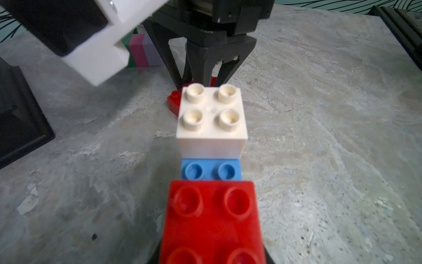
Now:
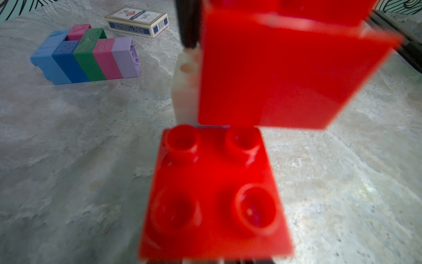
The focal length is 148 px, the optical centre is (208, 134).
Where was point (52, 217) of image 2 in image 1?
[101, 156]
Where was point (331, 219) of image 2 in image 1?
[299, 179]
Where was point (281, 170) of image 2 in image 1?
[266, 143]
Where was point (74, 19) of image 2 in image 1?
hidden
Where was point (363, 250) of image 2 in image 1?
[319, 201]
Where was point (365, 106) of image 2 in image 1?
[355, 100]
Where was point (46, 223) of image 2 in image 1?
[97, 159]
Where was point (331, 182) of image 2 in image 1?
[306, 154]
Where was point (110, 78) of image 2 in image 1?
[139, 66]
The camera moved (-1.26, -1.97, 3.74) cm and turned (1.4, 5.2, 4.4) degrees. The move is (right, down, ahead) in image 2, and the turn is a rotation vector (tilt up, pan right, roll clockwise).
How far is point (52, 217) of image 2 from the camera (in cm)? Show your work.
In image 1: (101, 156)
Lens distortion: small, but non-square pixels can throw off triangulation
Depth: about 10.0 cm
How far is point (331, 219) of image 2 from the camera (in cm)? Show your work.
In image 1: (299, 179)
Lens distortion: small, but non-square pixels can throw off triangulation
Depth: about 10.2 cm
